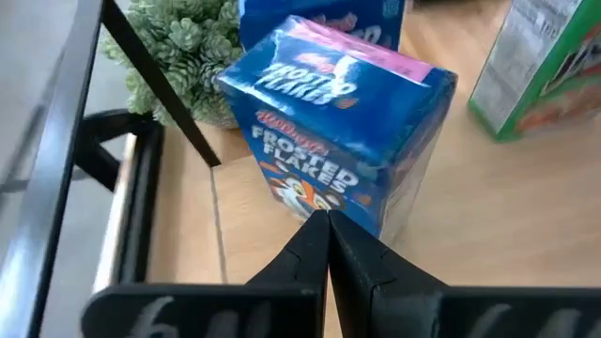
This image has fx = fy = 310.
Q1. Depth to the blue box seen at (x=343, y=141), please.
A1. I'd say 8.9 centimetres.

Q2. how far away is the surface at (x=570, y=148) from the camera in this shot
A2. 20.9 centimetres, roughly.

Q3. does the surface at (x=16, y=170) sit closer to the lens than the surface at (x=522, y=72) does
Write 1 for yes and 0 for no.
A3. 0

